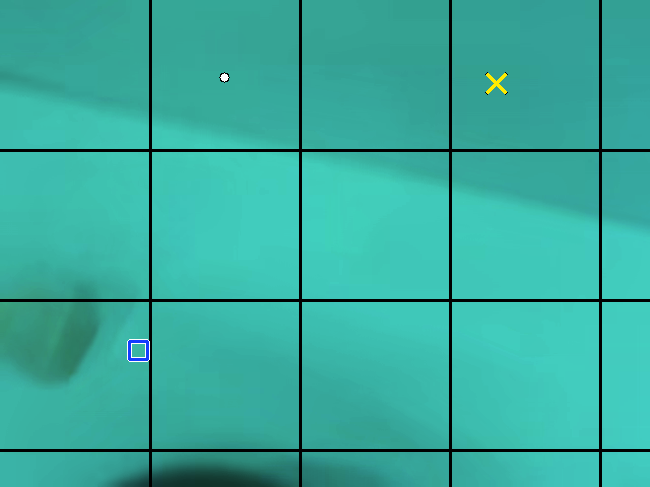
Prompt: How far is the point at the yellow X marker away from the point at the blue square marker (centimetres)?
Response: 29.3

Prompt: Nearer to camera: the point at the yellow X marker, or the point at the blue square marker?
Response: point at the yellow X marker

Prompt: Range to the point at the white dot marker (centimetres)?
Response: 47.1

